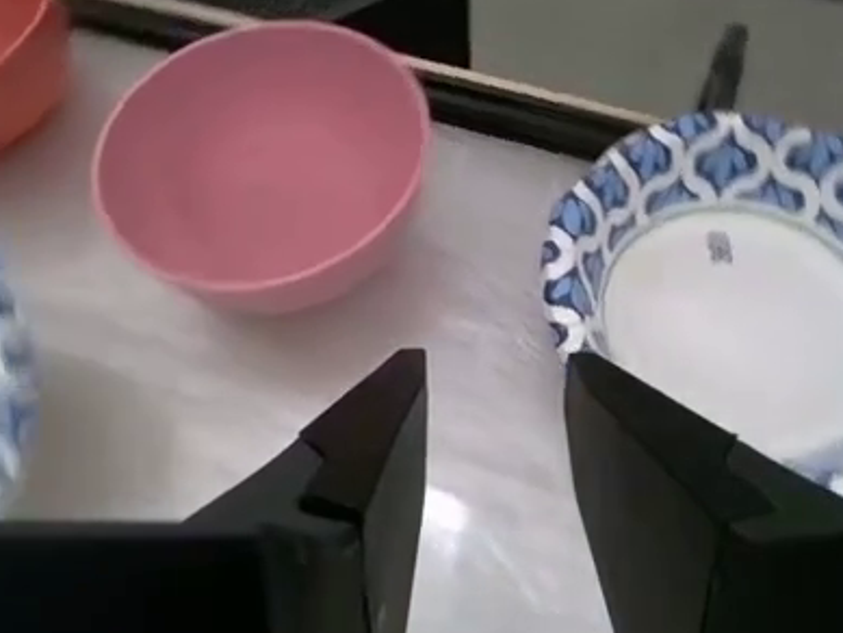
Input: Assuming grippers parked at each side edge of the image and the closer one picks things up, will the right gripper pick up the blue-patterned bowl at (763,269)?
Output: yes
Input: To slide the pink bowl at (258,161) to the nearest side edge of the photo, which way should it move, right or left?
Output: left
